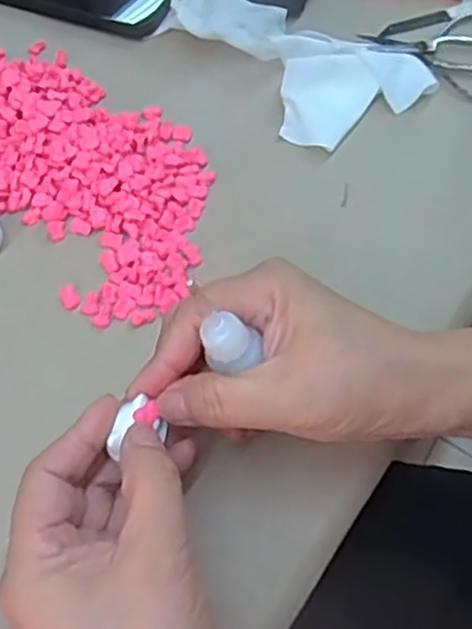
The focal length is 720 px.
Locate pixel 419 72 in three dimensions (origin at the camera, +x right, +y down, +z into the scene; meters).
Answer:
(0.111, -0.146, 0.430)

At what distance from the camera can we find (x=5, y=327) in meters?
0.36

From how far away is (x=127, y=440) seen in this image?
0.28 m

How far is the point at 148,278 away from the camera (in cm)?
36.3

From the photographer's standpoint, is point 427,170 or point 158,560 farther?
point 427,170

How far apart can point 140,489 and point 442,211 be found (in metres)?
0.26

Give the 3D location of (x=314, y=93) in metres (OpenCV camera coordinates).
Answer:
(0.047, -0.131, 0.417)

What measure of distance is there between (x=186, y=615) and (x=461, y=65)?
347 mm

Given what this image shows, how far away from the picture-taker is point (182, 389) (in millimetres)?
287

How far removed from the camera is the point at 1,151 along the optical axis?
0.39 metres

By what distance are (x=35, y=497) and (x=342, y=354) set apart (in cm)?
12.2

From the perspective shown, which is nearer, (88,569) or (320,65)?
(88,569)

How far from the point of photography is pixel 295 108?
416 mm

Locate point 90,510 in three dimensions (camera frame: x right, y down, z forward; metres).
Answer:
(-0.057, 0.075, 0.292)

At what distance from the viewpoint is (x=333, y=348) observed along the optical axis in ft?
0.91

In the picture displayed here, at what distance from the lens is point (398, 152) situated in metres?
0.43

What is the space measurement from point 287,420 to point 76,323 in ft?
0.43

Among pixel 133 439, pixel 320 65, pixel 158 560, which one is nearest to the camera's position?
pixel 158 560

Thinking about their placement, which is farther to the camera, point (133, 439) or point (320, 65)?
point (320, 65)

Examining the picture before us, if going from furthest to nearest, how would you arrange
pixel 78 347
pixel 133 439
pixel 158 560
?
1. pixel 78 347
2. pixel 133 439
3. pixel 158 560

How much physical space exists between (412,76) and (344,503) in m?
0.25

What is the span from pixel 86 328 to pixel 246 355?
106mm

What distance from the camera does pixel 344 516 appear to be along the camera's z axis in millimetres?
324
